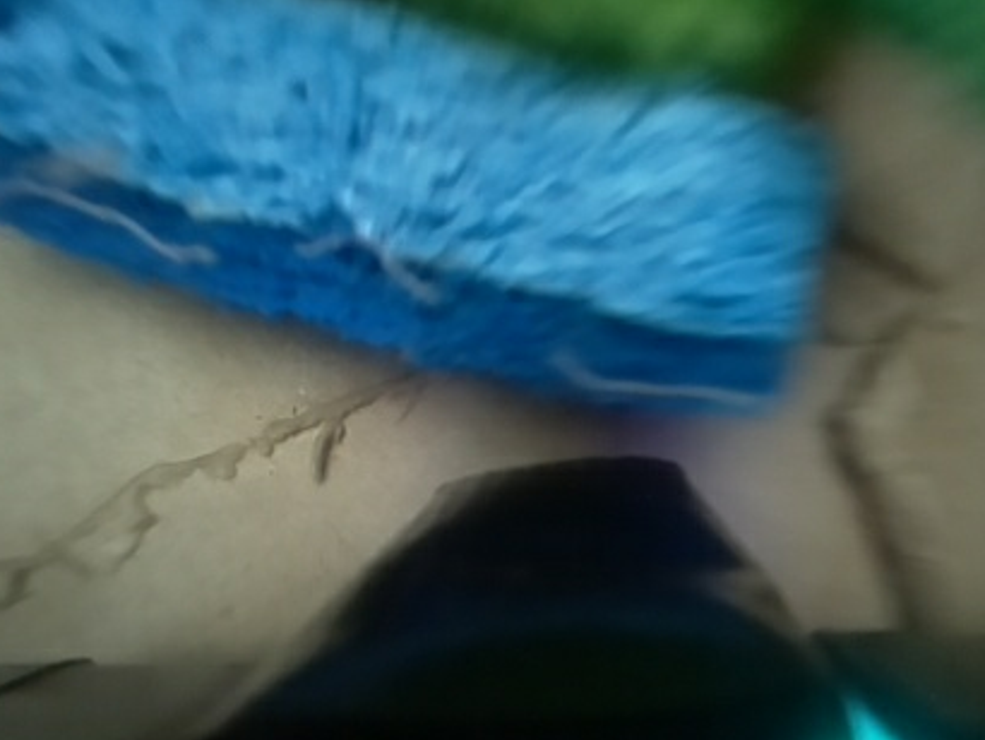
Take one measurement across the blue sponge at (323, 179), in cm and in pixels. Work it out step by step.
Actual size ≈ 2.0 cm
Opposite edges: (285, 315), (372, 8)
Size in the image = sqrt((372 - 285)^2 + (315 - 8)^2) = 319 px
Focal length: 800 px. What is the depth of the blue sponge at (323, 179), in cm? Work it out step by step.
Distance = focal length * actual size / size in the image = 800 * 2.0 / 319 = 5.0 cm
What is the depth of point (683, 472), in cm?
7.8
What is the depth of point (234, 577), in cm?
7.6
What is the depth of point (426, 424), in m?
0.077
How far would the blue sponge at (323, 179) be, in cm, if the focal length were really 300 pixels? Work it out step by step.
Distance = focal length * actual size / size in the image = 300 * 2.0 / 319 = 1.9 cm
